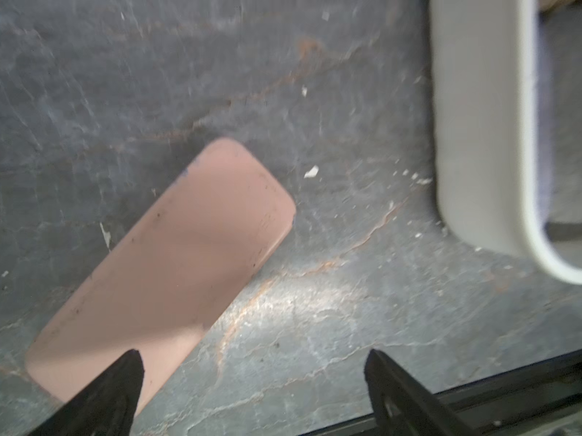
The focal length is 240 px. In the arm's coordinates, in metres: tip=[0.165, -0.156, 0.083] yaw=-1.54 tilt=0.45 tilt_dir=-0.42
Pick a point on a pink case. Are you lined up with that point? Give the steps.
Pink case: at (165, 271)
Where the gripper would land: (232, 288)
Offset right in the image ≈ -0.039 m
Offset up in the image ≈ 0.022 m
Image right, in the arm's axes = (cos(yaw), sin(yaw)) = (cos(-1.54), sin(-1.54)) = (0.031, -1.000)
Image up, in the arm's axes = (-sin(yaw), cos(yaw)) = (1.000, 0.031)
Move = offset right * image right + offset up * image up = -0.039 * (0.031, -1.000) + 0.022 * (1.000, 0.031) = (0.021, 0.040) m
Goal = tip + move = (0.165, -0.156) + (0.021, 0.040) = (0.186, -0.116) m
Length of the move = sqrt(0.021^2 + 0.040^2) = 0.045 m
Lined up (within 0.02 m)? 0.045 >= 0.02, so no
